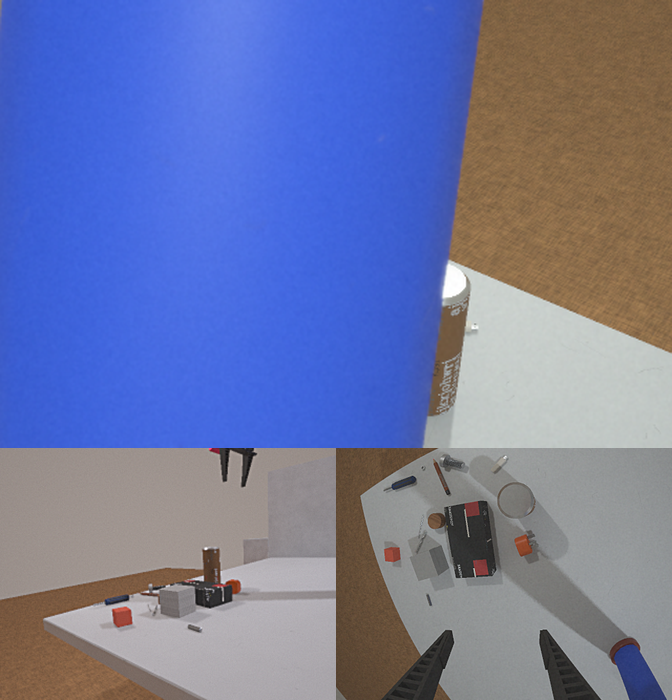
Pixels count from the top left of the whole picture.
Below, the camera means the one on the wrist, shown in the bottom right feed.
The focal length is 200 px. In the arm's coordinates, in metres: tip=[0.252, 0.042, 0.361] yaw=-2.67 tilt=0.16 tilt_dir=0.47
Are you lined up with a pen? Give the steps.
Pen: pixel (441, 477)
Where the gripper would land: (524, 554)
Offset right in the image ≈ -0.186 m
Offset up in the image ≈ 0.164 m
Image right, in the arm's axes = (cos(yaw), sin(yaw)) = (cos(-2.67), sin(-2.67)) = (-0.891, -0.454)
Image up, in the arm's axes = (-sin(yaw), cos(yaw)) = (0.454, -0.891)
Move = offset right · image right + offset up · image up = -0.186 · (-0.891, -0.454) + 0.164 · (0.454, -0.891) = (0.240, -0.062) m
New position = tip + move = (0.252, 0.042) + (0.240, -0.062) = (0.492, -0.020) m
Length of the move = √(0.240² + (-0.062)²) = 0.248 m
Lined up (within 0.02 m)? 0.248 ≥ 0.02, so no
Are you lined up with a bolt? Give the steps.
Bolt: pixel (448, 461)
Where the gripper would land: (524, 554)
Offset right in the image ≈ -0.163 m
Offset up in the image ≈ 0.197 m
Image right, in the arm's axes = (cos(yaw), sin(yaw)) = (cos(-2.67), sin(-2.67)) = (-0.891, -0.454)
Image up, in the arm's axes = (-sin(yaw), cos(yaw)) = (0.454, -0.891)
Move = offset right · image right + offset up · image up = -0.163 · (-0.891, -0.454) + 0.197 · (0.454, -0.891) = (0.235, -0.102) m
New position = tip + move = (0.252, 0.042) + (0.235, -0.102) = (0.487, -0.060) m
Length of the move = √(0.235² + (-0.102)²) = 0.256 m
Lined up (within 0.02 m)? 0.256 ≥ 0.02, so no
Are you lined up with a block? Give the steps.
Block: pixel (429, 563)
Where the gripper would land: (524, 554)
Offset right in the image ≈ -0.198 m
Offset up in the image ≈ -0.019 m
Image right, in the arm's axes = (cos(yaw), sin(yaw)) = (cos(-2.67), sin(-2.67)) = (-0.891, -0.454)
Image up, in the arm's axes = (-sin(yaw), cos(yaw)) = (0.454, -0.891)
Move = offset right · image right + offset up · image up = -0.198 · (-0.891, -0.454) + (-0.019) · (0.454, -0.891) = (0.168, 0.107) m
New position = tip + move = (0.252, 0.042) + (0.168, 0.107) = (0.420, 0.149) m
Length of the move = √(0.168² + 0.107²) = 0.199 m
Lined up (within 0.02 m)? 0.199 ≥ 0.02, so no
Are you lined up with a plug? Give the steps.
Plug: pixel (525, 544)
Where the gripper would land: (524, 554)
Offset right in the image ≈ 0.002 m
Offset up in the image ≈ 0.021 m
Image right, in the arm's axes = (cos(yaw), sin(yaw)) = (cos(-2.67), sin(-2.67)) = (-0.891, -0.454)
Image up, in the arm's axes = (-sin(yaw), cos(yaw)) = (0.454, -0.891)
Move = offset right · image right + offset up · image up = 0.002 · (-0.891, -0.454) + 0.021 · (0.454, -0.891) = (0.008, -0.020) m
New position = tip + move = (0.252, 0.042) + (0.008, -0.020) = (0.260, 0.022) m
Length of the move = √(0.008² + (-0.020)²) = 0.022 m
Lined up (within 0.02 m)? 0.022 ≥ 0.02, so no
